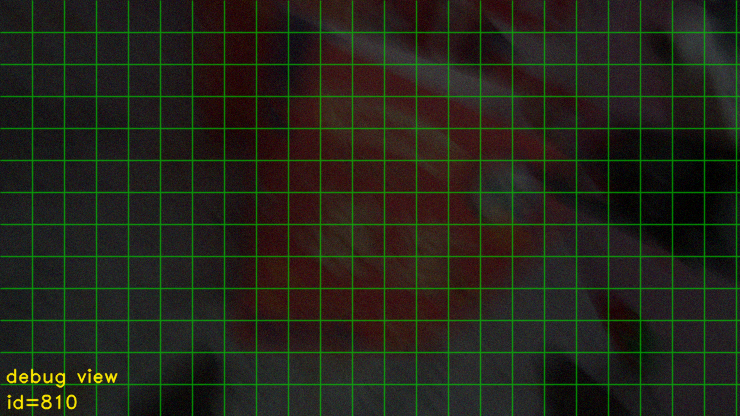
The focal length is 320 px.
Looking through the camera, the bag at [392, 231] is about 9.4 inches away.
